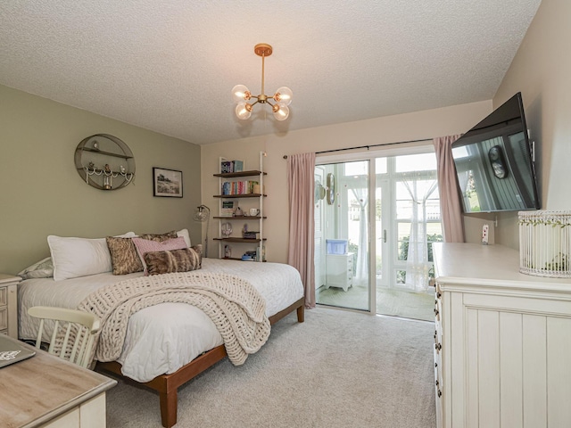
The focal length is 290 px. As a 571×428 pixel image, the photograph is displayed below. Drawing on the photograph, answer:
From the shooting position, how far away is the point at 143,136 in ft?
13.1

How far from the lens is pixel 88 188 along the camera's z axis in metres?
3.38

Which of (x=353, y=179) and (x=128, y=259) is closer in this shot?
(x=128, y=259)

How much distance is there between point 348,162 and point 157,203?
111 inches

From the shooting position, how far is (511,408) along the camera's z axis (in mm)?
1111

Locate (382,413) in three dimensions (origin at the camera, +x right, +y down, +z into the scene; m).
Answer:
(0.63, 1.30, 1.87)

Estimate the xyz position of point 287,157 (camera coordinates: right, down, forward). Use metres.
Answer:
(0.03, -0.83, 4.21)

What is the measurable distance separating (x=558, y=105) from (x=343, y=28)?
4.31 feet

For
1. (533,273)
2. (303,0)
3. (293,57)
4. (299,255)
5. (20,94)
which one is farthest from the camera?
(299,255)

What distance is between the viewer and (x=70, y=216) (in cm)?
321

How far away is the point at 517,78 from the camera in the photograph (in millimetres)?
2248

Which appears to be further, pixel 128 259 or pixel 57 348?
pixel 128 259

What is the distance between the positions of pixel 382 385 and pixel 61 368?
207cm

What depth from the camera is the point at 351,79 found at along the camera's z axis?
2656mm

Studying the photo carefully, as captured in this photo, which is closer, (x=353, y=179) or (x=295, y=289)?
(x=295, y=289)

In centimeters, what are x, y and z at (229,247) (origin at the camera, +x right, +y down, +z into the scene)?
(-93, 56, 480)

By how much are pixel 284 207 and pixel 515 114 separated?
9.89 feet

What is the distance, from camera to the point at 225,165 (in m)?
4.61

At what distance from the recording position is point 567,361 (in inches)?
40.9

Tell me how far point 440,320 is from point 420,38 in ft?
6.23

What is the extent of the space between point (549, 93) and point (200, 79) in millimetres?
2555

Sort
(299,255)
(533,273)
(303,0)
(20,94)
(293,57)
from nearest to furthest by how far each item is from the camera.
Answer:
(533,273) → (303,0) → (293,57) → (20,94) → (299,255)

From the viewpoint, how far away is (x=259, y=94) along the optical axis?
9.73 feet
